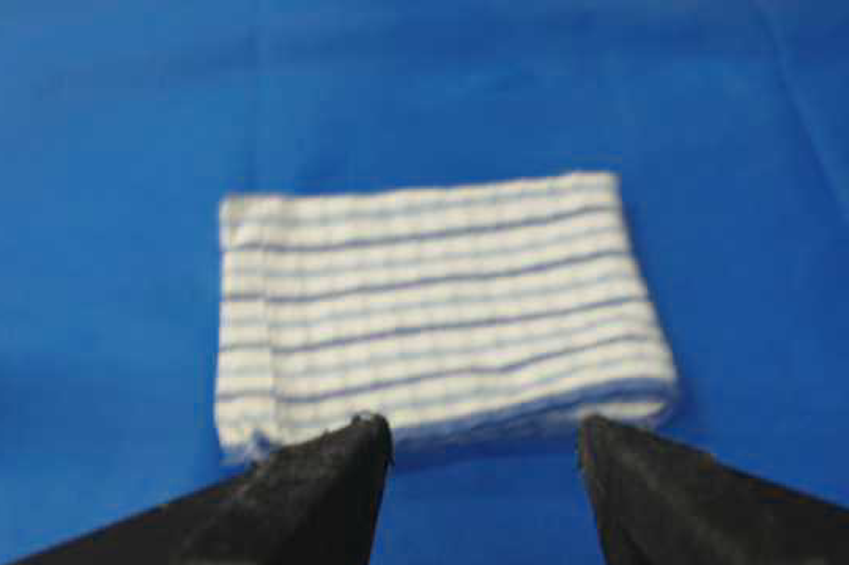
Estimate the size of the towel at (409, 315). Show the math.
Physical size ≈ 18.0 cm
Opposite edges: (219, 329), (651, 299)
Size in pixels = sqrt((651 - 219)^2 + (329 - 299)^2) = 433 px
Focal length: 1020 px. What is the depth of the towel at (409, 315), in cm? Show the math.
Depth = focal length * physical size / size in pixels = 1020 * 18.0 / 433 = 42.4 cm
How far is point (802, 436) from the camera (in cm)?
40.1
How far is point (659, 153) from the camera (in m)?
0.503
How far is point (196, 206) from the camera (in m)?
0.479
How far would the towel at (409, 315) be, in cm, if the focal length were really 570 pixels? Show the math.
Depth = focal length * physical size / size in pixels = 570 * 18.0 / 433 = 23.7 cm
